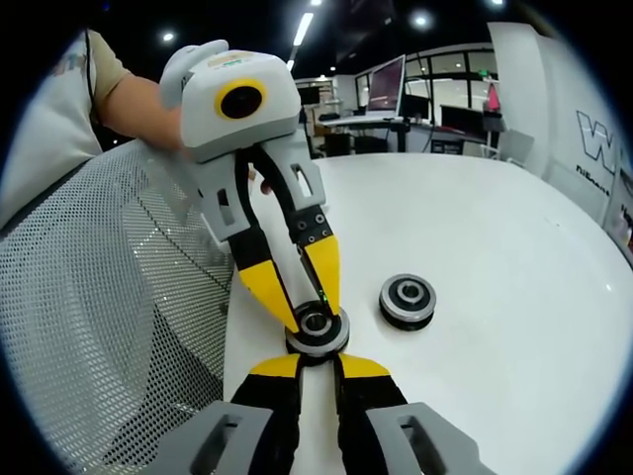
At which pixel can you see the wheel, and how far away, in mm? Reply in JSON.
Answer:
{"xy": [317, 330], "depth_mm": 124}

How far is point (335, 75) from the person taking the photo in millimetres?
3557

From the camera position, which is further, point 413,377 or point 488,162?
point 488,162

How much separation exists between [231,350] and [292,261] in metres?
0.105

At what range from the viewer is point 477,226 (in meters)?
0.231

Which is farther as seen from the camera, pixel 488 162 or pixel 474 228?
pixel 488 162

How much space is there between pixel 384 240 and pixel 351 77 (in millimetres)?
5314

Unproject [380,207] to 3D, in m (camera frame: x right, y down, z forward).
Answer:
(0.086, -0.062, 0.284)

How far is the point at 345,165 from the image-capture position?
0.469m

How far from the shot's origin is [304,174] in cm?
12.8

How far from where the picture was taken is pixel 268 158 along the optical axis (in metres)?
0.122

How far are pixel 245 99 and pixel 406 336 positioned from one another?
0.578 ft

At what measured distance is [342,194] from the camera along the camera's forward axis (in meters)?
0.330

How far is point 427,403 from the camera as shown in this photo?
0.295ft

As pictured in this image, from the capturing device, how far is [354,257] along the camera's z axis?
20.5 centimetres

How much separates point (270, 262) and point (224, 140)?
0.244 feet

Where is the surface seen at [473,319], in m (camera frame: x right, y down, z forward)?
(0.125, 0.055, 0.129)
